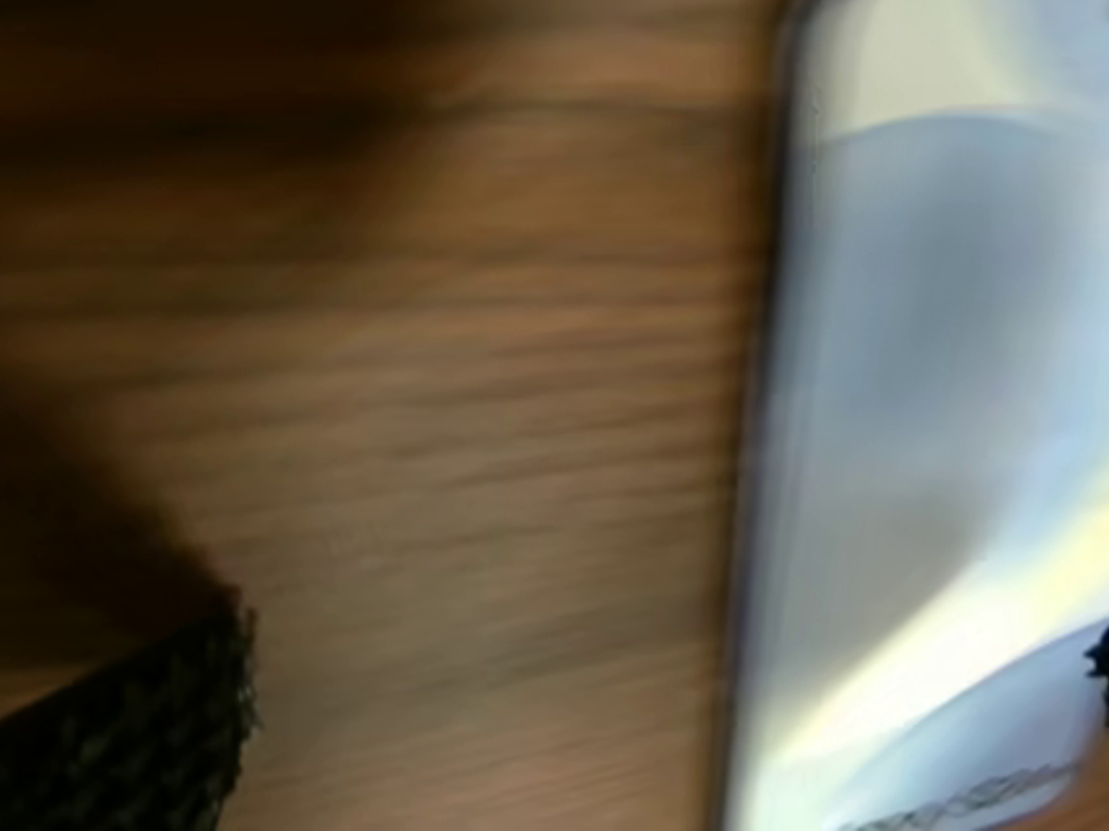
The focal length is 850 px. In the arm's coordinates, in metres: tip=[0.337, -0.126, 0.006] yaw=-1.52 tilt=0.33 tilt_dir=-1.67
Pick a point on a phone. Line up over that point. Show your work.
Phone: pixel (1079, 112)
Where the gripper would land: (603, 557)
Error right in the image ≈ 0.060 m
Error up in the image ≈ 0.054 m
Image right, in the arm's axes = (cos(yaw), sin(yaw)) = (cos(-1.52), sin(-1.52)) = (0.051, -0.999)
Image up, in the arm's axes = (-sin(yaw), cos(yaw)) = (0.999, 0.051)
Move = error right · image right + error up · image up = 0.060 · (0.051, -0.999) + 0.054 · (0.999, 0.051) = (0.057, -0.057) m
New position = tip + move = (0.337, -0.126) + (0.057, -0.057) = (0.394, -0.183) m
Length of the move = √(0.057² + (-0.057)²) = 0.081 m
Already lined up (within 0.02 m)? 0.081 ≥ 0.02, so no
